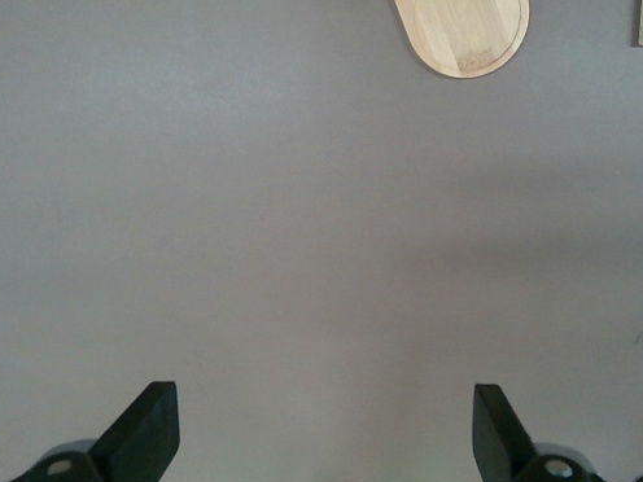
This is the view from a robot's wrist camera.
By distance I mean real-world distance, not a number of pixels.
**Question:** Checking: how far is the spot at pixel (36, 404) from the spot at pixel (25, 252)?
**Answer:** 218 mm.

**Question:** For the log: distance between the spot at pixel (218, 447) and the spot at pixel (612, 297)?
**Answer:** 561 mm.

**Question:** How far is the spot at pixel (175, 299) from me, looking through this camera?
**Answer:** 665 mm.

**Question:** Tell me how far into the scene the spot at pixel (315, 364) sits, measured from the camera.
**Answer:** 669 mm.

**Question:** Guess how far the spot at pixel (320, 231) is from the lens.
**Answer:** 625 mm.

